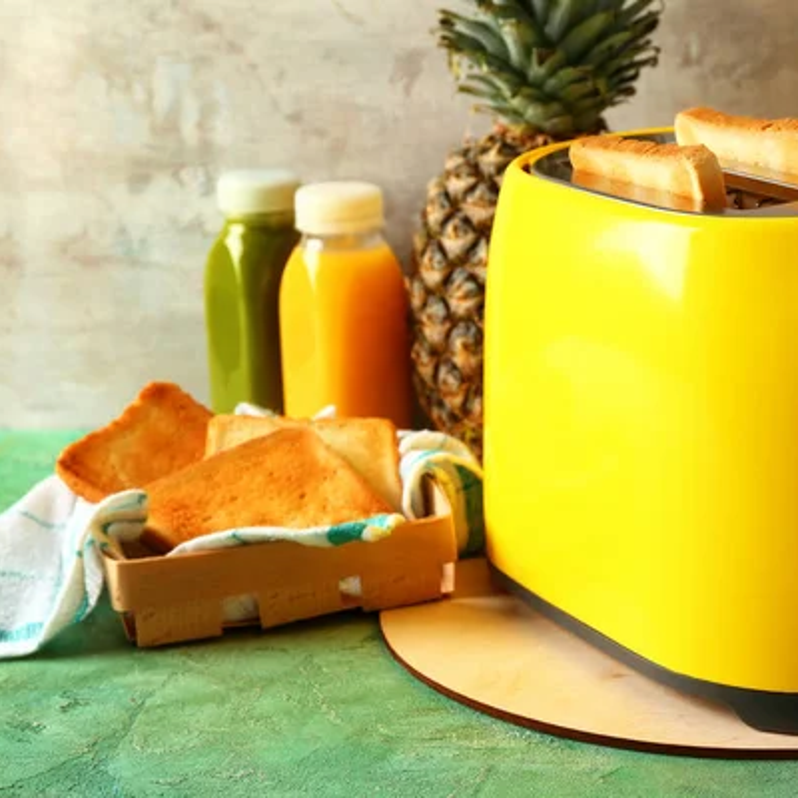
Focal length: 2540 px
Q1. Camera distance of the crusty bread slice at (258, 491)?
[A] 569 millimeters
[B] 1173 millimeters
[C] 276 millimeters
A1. B

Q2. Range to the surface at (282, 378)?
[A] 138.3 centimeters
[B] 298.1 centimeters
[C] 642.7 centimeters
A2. A

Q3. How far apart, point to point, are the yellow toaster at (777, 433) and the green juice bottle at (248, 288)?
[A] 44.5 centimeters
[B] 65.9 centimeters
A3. A

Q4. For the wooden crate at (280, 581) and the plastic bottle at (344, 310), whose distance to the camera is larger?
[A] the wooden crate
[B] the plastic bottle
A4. B

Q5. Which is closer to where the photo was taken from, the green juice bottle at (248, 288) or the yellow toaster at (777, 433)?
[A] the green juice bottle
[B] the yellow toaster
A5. B

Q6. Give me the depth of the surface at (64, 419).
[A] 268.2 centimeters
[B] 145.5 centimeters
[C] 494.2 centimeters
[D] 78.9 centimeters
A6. B

